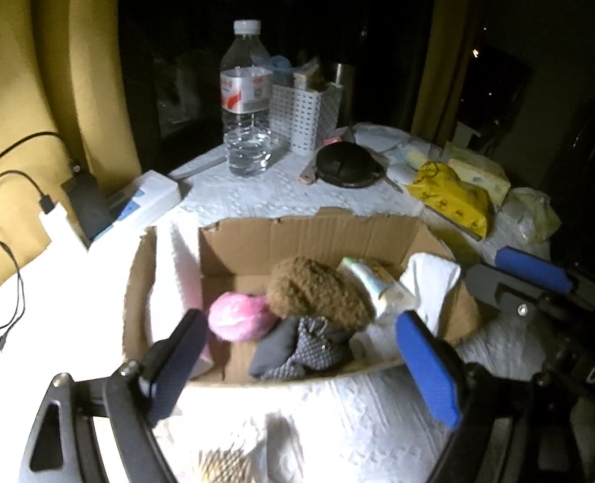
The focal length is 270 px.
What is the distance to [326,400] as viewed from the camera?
0.19 metres

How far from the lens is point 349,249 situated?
259 mm

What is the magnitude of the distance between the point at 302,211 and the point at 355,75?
0.32m

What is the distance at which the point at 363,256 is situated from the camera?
0.879 ft

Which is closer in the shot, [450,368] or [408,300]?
[450,368]

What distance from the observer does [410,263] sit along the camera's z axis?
232 millimetres

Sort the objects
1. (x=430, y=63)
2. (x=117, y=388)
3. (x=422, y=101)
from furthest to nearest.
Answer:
(x=422, y=101), (x=430, y=63), (x=117, y=388)

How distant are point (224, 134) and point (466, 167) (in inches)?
14.77

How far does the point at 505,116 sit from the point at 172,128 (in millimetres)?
1915

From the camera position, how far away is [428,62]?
1.880ft

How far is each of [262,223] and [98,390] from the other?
17.9 cm

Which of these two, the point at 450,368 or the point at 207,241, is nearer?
the point at 450,368

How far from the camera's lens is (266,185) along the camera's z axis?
37.3 centimetres

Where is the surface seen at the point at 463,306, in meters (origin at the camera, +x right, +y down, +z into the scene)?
(0.139, 0.054, 0.191)

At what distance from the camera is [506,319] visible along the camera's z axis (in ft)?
0.81

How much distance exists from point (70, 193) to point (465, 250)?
481 millimetres

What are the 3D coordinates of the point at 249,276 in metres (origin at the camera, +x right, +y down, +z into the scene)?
(-0.047, 0.034, 0.260)

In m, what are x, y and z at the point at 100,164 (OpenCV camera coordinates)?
(-0.235, -0.092, 0.248)

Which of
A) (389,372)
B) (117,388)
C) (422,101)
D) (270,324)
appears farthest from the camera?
(422,101)

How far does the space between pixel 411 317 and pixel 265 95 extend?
0.31 meters

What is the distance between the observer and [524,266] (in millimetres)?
128

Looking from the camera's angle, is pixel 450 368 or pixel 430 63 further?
pixel 430 63

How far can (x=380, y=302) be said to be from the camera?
0.650 feet
